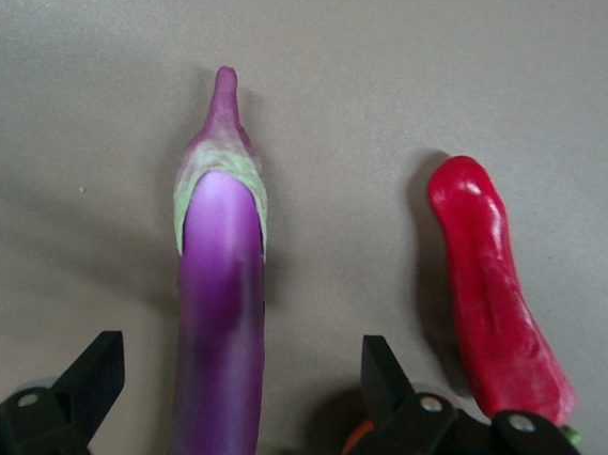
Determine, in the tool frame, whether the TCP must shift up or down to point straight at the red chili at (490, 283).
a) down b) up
b)
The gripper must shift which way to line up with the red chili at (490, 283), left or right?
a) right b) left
a)
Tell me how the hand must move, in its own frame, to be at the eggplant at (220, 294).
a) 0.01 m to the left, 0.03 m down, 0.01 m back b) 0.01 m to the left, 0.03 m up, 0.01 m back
b)
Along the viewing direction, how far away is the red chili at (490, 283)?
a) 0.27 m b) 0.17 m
b)
